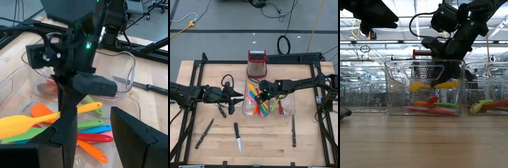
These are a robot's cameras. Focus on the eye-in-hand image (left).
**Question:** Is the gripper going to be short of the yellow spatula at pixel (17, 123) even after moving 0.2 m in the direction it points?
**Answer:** No.

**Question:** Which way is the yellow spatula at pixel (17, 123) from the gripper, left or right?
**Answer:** left

